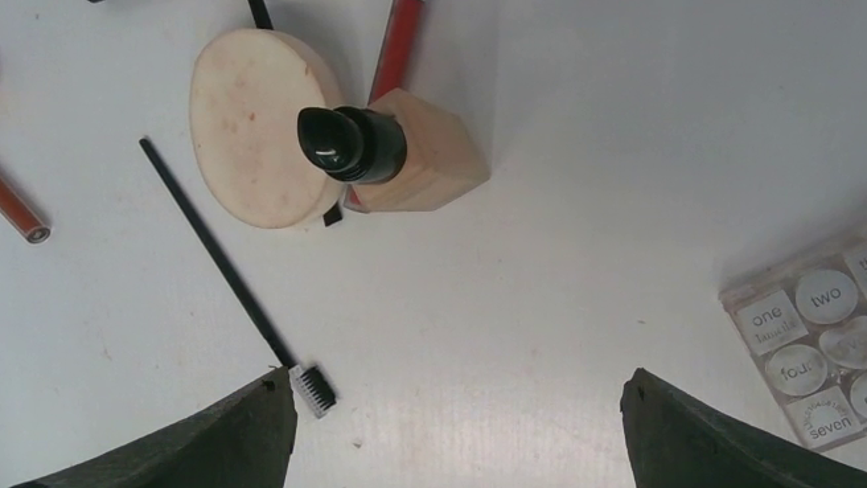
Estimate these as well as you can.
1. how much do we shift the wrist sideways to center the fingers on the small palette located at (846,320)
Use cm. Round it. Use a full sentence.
The left/right displacement of the small palette located at (846,320) relative to the tool tip is 14 centimeters right.
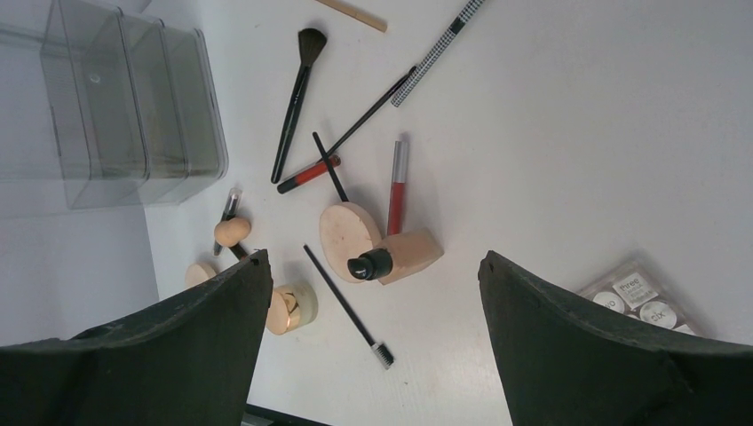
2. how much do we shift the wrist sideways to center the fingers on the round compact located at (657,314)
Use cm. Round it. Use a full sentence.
The left/right displacement of the round compact located at (657,314) relative to the tool tip is 19 centimeters right.
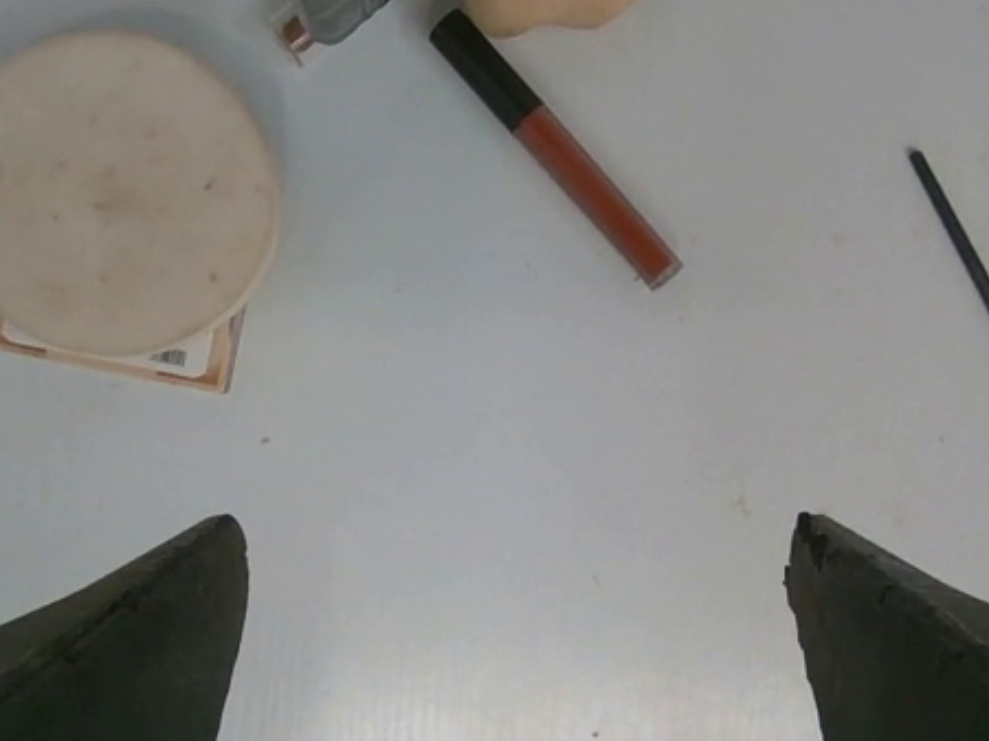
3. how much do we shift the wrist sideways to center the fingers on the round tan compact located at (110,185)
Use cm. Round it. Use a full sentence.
The left/right displacement of the round tan compact located at (110,185) relative to the tool tip is 11 centimeters left.
